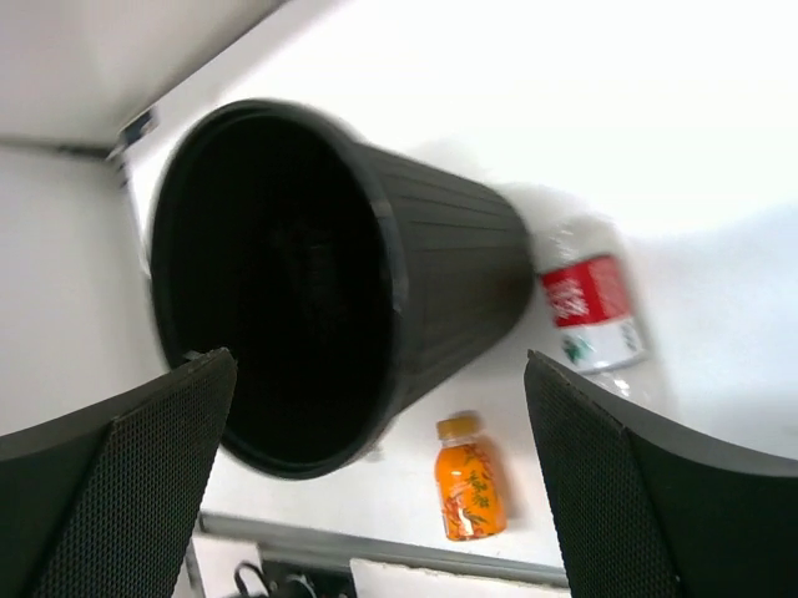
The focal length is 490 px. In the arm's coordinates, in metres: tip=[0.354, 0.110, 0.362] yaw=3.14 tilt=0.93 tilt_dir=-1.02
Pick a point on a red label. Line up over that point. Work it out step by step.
Red label: pixel (586, 292)
Going straight down, the gripper lands at: (605, 288)
Gap right in the picture ≈ -0.013 m
Gap up in the picture ≈ -0.003 m
Picture right, in the arm's axes = (cos(yaw), sin(yaw)) = (cos(3.14), sin(3.14)) = (-1.000, 0.002)
Picture up, in the arm's axes = (-sin(yaw), cos(yaw)) = (-0.002, -1.000)
Move = gap right * picture right + gap up * picture up = -0.013 * (-1.000, 0.002) + (-0.003) * (-0.002, -1.000) = (0.013, 0.003) m
New position = tip + move = (0.354, 0.110) + (0.013, 0.003) = (0.367, 0.113) m
Distance to move = sqrt(0.013^2 + 0.003^2) = 0.013 m
Already lined up (within 0.02 m)? 0.013 < 0.02, so yes
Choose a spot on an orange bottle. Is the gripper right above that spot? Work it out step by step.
Orange bottle: pixel (471, 505)
Going straight down, the gripper lands at: (605, 288)
Gap right in the picture ≈ -0.108 m
Gap up in the picture ≈ -0.218 m
Picture right, in the arm's axes = (cos(yaw), sin(yaw)) = (cos(3.14), sin(3.14)) = (-1.000, 0.002)
Picture up, in the arm's axes = (-sin(yaw), cos(yaw)) = (-0.002, -1.000)
Move = gap right * picture right + gap up * picture up = -0.108 * (-1.000, 0.002) + (-0.218) * (-0.002, -1.000) = (0.108, 0.218) m
New position = tip + move = (0.354, 0.110) + (0.108, 0.218) = (0.462, 0.328) m
Distance to move = sqrt(0.108^2 + 0.218^2) = 0.243 m
Lined up (within 0.02 m)? 0.243 >= 0.02, so no
